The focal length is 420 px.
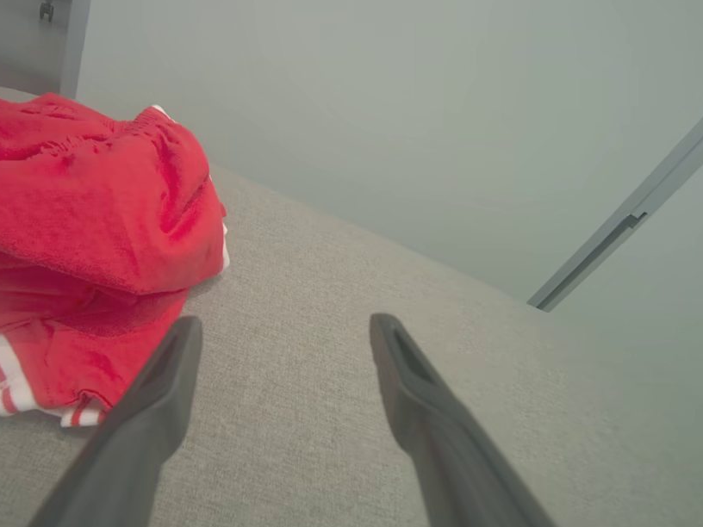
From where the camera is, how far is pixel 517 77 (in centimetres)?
70.5

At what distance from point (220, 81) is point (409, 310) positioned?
1.674 ft

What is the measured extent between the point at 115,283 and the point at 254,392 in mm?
94

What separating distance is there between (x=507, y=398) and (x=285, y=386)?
0.626 feet

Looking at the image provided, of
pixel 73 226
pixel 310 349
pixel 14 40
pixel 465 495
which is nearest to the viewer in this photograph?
pixel 465 495

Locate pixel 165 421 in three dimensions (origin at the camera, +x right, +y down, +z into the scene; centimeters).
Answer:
(-3.5, 3.0, 7.3)

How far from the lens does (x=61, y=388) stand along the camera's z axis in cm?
15.0

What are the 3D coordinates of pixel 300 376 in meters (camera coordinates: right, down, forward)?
(-0.030, 0.067, 0.243)

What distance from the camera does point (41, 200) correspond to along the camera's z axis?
149 mm

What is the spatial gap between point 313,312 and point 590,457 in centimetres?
24.7

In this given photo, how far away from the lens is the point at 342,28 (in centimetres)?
64.4

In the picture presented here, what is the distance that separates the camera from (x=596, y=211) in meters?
0.836

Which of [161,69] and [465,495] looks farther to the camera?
[161,69]

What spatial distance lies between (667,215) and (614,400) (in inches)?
21.09

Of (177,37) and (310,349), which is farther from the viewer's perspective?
(177,37)

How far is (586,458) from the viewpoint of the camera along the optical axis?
33.3cm

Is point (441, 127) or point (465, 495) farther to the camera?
point (441, 127)

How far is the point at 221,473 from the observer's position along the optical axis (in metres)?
0.178

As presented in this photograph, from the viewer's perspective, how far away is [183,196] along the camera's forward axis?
0.211 m

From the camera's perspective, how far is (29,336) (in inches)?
6.50

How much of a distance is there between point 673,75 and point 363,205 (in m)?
0.516

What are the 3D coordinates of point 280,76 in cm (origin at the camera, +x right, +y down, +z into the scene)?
(-11.2, -29.2, 66.8)

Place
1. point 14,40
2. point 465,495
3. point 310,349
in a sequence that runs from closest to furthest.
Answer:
point 465,495, point 310,349, point 14,40
